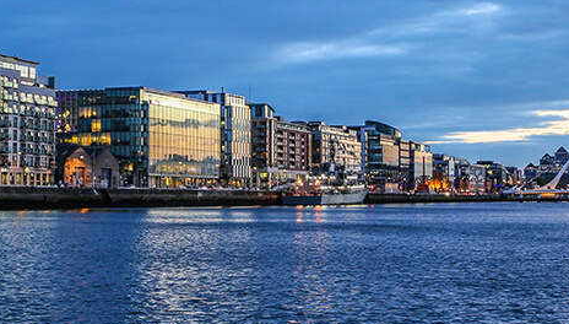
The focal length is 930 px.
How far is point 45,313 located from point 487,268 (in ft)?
76.2

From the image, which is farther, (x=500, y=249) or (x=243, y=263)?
(x=500, y=249)

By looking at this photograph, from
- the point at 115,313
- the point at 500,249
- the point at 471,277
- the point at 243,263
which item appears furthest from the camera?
the point at 500,249

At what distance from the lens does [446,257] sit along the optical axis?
49.1m

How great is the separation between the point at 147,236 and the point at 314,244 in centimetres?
1338

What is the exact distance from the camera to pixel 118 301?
2744 centimetres

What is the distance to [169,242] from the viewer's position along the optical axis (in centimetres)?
5983

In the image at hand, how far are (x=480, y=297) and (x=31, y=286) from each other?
1496cm

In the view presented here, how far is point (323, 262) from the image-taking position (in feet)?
148

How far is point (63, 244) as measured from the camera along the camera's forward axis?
54.7m

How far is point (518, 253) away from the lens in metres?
53.1

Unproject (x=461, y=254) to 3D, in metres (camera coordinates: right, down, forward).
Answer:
(9.85, 5.16, 51.33)

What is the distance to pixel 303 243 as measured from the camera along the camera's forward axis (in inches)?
2435

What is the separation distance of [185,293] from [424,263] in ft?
58.2

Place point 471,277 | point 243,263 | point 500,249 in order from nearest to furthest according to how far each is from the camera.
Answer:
point 471,277 → point 243,263 → point 500,249

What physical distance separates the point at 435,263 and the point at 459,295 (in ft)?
48.1

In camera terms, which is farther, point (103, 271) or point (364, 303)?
point (103, 271)

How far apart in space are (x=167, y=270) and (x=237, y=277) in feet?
13.9

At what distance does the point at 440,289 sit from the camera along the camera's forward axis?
31.8 metres

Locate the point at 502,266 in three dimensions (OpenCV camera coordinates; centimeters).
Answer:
(1004, 484, 4256)

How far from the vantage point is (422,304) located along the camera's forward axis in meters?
27.0

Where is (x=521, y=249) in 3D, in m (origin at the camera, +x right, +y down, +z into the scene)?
(14.63, 5.42, 56.99)

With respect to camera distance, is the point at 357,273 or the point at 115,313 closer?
the point at 115,313
